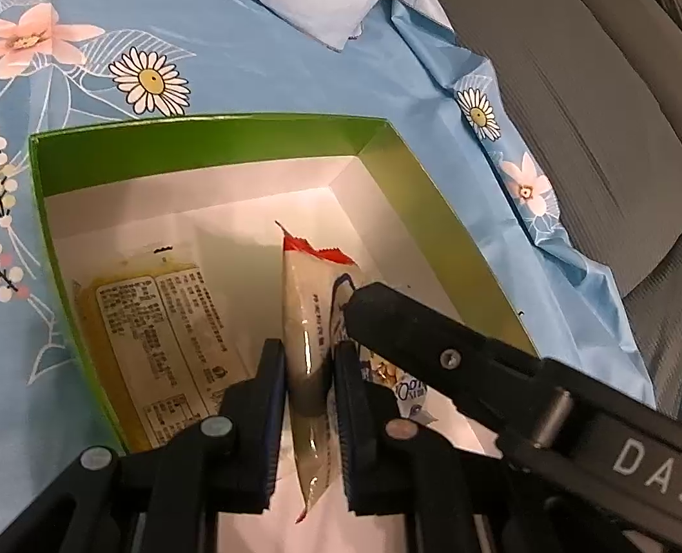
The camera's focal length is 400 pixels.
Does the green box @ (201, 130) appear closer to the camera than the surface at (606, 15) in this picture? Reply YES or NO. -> YES
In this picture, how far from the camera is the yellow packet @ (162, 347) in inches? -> 5.6 inches
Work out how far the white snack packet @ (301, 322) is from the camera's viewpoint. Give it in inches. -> 4.2 inches
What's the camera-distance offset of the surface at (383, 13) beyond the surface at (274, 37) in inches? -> 4.0 inches
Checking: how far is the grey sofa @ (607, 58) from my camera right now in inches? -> 18.8 inches
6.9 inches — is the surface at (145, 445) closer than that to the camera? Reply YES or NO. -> YES
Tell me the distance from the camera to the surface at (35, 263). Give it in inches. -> 5.4 inches
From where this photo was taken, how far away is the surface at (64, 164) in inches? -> 4.4 inches
